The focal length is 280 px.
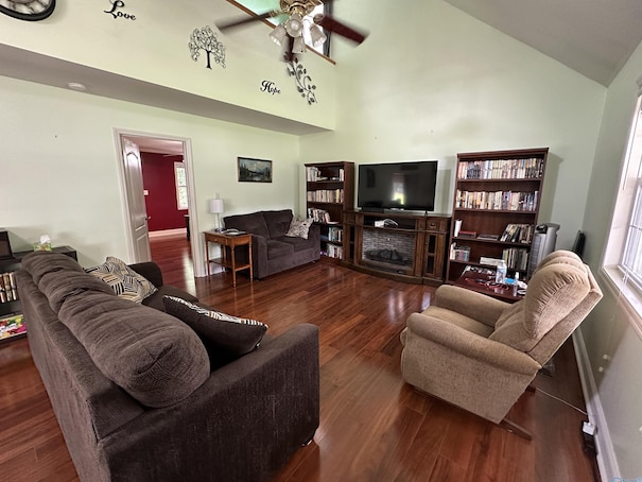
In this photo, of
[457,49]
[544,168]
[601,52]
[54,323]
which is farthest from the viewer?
[457,49]

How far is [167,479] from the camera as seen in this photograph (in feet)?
2.85

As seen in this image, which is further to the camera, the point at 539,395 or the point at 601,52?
the point at 601,52

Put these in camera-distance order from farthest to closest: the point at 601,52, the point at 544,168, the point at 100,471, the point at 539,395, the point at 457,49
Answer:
the point at 457,49 → the point at 544,168 → the point at 601,52 → the point at 539,395 → the point at 100,471

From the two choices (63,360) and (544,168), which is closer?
(63,360)

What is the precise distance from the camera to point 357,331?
2.65 metres

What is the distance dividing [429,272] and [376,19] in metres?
3.87

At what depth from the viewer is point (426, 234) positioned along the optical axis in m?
3.88

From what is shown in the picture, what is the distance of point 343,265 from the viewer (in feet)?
15.7

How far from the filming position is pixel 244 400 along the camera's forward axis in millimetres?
1062

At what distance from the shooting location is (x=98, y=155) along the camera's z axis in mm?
3092

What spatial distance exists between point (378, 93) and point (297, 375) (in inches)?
174

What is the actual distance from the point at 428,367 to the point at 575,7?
2.54m

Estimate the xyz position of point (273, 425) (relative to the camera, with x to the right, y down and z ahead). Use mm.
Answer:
(-211, 805, 1212)

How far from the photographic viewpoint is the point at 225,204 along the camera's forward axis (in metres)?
4.46

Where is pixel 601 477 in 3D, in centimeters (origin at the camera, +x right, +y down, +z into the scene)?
(133, 112, 136)

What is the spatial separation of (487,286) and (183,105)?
12.9 ft

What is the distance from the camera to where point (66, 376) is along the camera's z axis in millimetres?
919

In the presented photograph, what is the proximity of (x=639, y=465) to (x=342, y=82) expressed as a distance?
5225mm

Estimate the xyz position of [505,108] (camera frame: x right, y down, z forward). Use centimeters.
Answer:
(225, -162, 341)

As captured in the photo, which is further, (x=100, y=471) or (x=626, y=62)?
(x=626, y=62)

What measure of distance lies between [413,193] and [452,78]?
62.5 inches

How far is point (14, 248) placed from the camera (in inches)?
104
